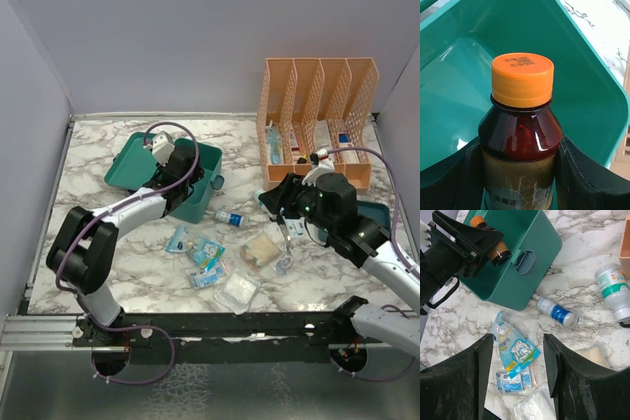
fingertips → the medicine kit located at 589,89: 9.6 centimeters
